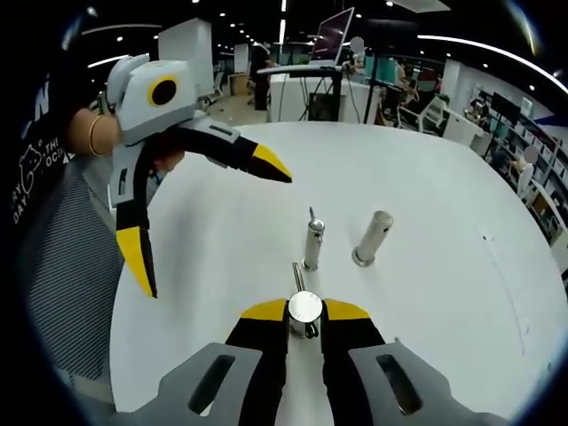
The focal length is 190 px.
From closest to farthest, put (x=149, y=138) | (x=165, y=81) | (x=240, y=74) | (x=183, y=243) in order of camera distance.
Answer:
(x=165, y=81) → (x=149, y=138) → (x=183, y=243) → (x=240, y=74)

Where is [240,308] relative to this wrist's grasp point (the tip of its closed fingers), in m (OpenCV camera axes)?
(-0.056, 0.025, 0.030)

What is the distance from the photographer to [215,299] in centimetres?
15.9

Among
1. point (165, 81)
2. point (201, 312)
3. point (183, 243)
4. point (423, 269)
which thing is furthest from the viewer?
point (183, 243)

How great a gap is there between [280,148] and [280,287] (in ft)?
0.945

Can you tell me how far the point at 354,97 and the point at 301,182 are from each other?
1822mm

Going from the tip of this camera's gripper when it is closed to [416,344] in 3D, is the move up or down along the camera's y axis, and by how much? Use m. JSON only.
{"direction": "down", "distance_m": 0.065}

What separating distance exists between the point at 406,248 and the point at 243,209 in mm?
219

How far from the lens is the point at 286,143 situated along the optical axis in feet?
1.278

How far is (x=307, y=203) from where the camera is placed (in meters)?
0.255

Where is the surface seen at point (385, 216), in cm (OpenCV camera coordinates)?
(8.0, 0.0, 15.3)

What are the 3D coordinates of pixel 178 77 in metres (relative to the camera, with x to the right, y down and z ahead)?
(-0.092, -0.109, 0.095)

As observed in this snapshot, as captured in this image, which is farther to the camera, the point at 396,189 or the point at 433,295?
the point at 396,189

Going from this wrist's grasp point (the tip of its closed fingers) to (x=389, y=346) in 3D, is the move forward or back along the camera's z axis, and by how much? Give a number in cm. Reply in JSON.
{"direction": "back", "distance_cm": 7.6}

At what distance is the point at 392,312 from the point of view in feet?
0.494

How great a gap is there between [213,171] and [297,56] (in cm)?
456.3

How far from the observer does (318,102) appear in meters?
1.668

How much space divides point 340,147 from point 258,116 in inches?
118.30

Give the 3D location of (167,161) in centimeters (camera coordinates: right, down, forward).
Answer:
(-13.7, -5.8, 16.0)

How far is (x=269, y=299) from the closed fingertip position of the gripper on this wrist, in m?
0.050

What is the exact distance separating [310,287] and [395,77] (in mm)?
1849

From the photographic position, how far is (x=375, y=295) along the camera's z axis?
0.543 feet

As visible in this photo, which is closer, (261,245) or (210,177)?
(261,245)

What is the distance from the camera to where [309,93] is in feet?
5.238

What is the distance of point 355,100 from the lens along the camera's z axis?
62.46 inches

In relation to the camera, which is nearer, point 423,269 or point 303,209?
point 423,269

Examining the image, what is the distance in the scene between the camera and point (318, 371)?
116mm
